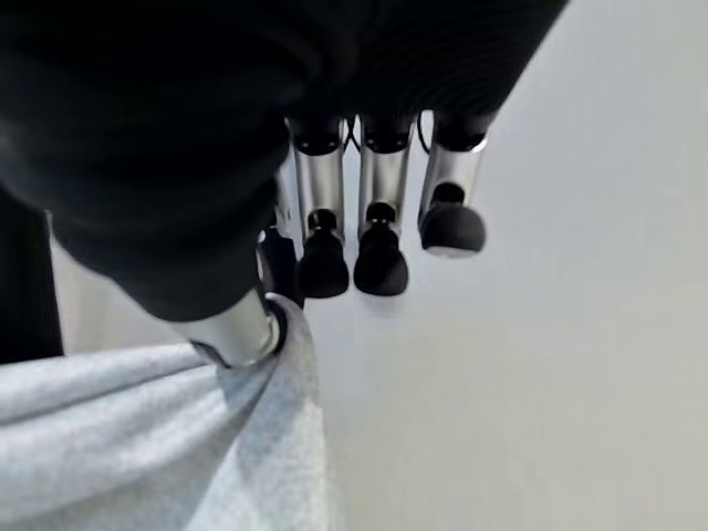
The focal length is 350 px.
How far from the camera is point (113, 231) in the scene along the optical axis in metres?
0.06

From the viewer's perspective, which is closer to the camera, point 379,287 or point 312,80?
point 312,80

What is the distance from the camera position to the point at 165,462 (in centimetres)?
13.5

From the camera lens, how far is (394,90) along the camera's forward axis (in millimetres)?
71

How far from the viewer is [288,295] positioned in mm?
138

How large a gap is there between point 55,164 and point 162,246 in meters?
0.02

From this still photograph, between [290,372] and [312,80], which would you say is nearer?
[312,80]

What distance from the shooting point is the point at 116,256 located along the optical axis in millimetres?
66

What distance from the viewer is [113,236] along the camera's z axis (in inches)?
2.44

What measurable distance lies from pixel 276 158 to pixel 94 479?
0.15 metres

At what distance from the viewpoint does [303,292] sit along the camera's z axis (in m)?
0.14

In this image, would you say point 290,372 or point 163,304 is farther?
point 290,372

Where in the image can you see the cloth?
[167,444]

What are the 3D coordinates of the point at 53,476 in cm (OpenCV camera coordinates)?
(-11.0, 7.6, 13.5)

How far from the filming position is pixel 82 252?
0.212 feet

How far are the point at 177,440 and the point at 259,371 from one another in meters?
0.04

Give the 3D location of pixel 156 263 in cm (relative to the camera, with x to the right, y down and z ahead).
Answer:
(-3.5, -0.4, 6.9)

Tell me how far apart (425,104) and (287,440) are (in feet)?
0.39
